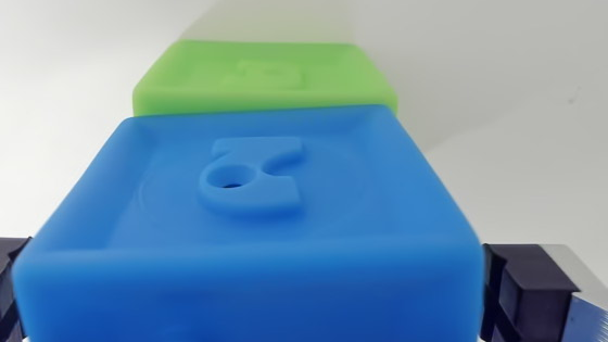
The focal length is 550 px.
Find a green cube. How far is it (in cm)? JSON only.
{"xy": [199, 76], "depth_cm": 12.5}
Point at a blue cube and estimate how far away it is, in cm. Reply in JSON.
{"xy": [293, 285], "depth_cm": 6.5}
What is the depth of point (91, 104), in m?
0.168
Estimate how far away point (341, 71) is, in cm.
13.7
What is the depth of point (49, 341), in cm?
6.6
